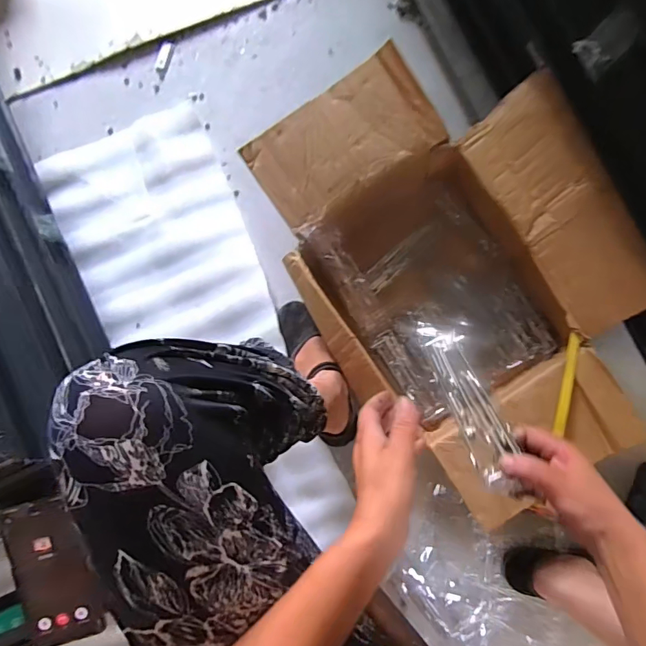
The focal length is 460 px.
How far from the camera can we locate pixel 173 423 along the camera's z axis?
0.320m

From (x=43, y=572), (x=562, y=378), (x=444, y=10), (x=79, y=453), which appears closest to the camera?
(x=79, y=453)

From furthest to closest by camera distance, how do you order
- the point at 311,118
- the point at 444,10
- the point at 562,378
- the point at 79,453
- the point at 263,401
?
1. the point at 444,10
2. the point at 311,118
3. the point at 562,378
4. the point at 263,401
5. the point at 79,453

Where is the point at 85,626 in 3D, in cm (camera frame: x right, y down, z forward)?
(-25.1, 32.7, 48.1)

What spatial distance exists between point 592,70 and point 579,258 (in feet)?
0.760

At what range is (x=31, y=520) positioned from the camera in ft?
1.633

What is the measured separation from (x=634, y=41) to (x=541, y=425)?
43.7 cm

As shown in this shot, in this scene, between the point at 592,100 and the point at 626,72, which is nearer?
the point at 626,72

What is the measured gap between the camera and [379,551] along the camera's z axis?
1.096 feet

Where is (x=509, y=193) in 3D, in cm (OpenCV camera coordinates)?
(27.1, -18.1, 65.6)

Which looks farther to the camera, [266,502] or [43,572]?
[43,572]

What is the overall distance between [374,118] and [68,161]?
1.784 feet

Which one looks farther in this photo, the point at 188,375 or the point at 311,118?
the point at 311,118

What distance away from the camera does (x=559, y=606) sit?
2.012 feet

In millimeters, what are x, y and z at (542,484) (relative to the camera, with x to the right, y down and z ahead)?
(198, 145, 377)

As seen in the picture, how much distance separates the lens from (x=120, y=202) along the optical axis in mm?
870

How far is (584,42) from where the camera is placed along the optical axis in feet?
1.595

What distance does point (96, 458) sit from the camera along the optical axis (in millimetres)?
301

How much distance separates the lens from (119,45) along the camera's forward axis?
36.81 inches

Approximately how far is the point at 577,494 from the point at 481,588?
1.399 feet

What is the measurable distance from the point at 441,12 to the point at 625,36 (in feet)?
1.400

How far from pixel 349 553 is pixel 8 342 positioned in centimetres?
43.5

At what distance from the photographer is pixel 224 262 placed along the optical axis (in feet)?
2.783
